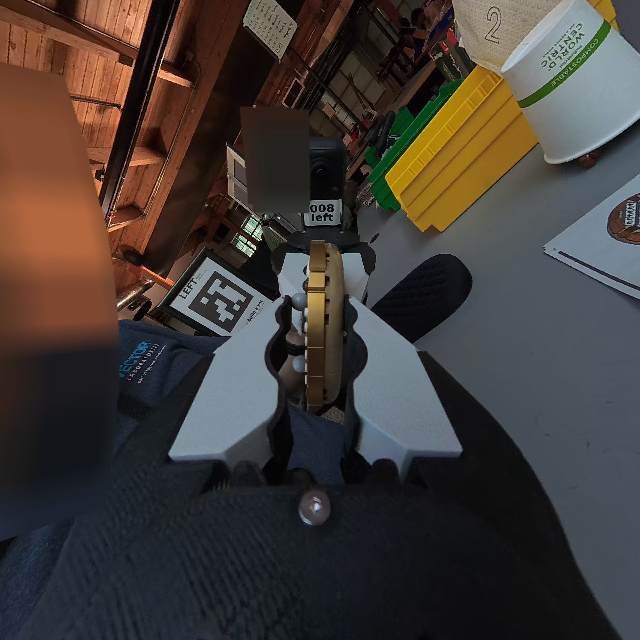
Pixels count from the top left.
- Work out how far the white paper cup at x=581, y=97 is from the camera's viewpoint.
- approximately 24 cm
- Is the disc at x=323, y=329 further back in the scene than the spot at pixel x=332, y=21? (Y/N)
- N
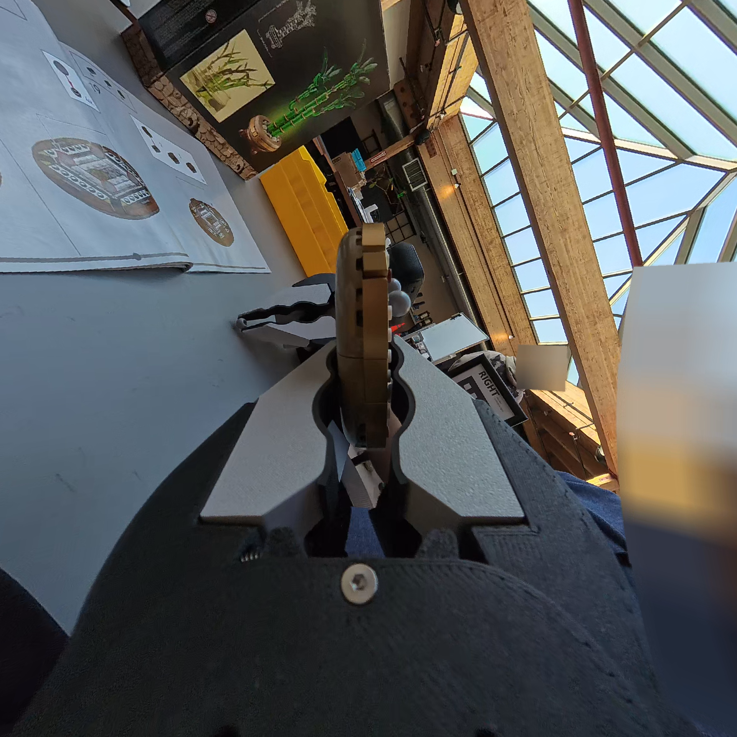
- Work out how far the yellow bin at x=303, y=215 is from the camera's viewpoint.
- approximately 59 cm
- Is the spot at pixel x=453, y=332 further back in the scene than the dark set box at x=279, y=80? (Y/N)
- Y
